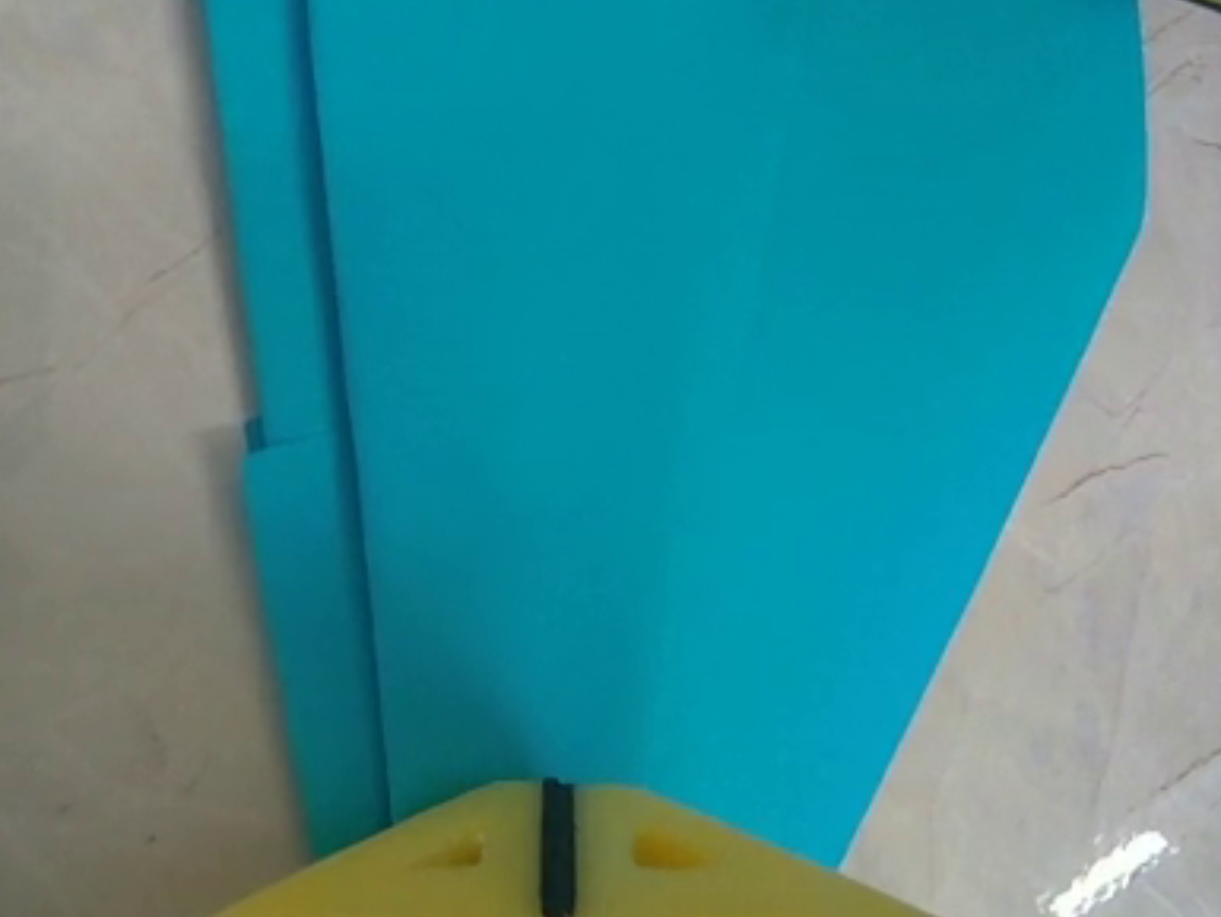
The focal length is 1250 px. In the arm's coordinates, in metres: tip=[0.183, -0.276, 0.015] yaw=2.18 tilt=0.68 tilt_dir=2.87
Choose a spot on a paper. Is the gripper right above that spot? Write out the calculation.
Paper: at (696, 258)
Spot straight below the gripper: (537, 844)
Offset right in the picture ≈ 0.013 m
Offset up in the picture ≈ 0.045 m
Picture right, in the arm's axes = (cos(yaw), sin(yaw)) = (cos(2.18), sin(2.18)) = (-0.572, 0.820)
Picture up, in the arm's axes = (-sin(yaw), cos(yaw)) = (-0.820, -0.572)
Move = offset right · picture right + offset up · picture up = 0.013 · (-0.572, 0.820) + 0.045 · (-0.820, -0.572) = (-0.044, -0.015) m
Goal = tip + move = (0.183, -0.276) + (-0.044, -0.015) = (0.139, -0.291) m
Length of the move = √((-0.044)² + (-0.015)²) = 0.046 m
Lined up (within 0.02 m)? 0.046 ≥ 0.02, so no
